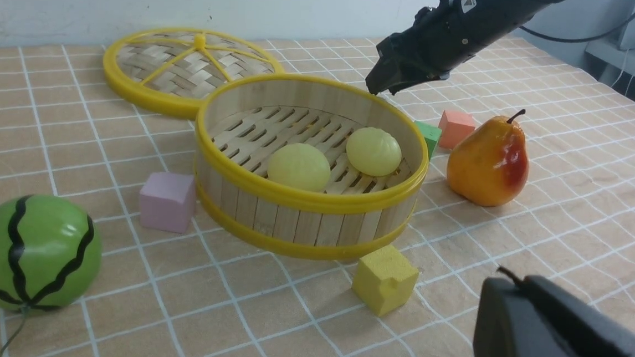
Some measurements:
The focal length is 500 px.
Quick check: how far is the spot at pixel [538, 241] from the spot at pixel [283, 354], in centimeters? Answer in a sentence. My estimate is 31.8 cm.
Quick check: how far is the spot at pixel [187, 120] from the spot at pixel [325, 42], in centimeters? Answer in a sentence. My estimate is 38.7 cm.
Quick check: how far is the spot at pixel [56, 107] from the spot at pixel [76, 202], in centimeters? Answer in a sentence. My estimate is 16.1 cm.
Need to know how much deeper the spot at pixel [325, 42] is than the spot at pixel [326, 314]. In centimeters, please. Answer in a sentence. Depth difference is 49.2 cm.
